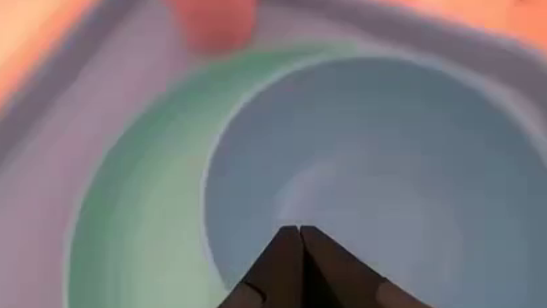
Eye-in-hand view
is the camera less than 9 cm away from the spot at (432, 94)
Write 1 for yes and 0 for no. 0
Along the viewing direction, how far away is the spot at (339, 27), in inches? 11.7 in.
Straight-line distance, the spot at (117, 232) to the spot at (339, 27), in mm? 195 mm.
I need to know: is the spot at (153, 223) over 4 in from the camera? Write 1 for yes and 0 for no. 1
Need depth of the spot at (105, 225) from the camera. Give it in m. 0.244 m.
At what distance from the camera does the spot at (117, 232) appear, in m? 0.243 m.
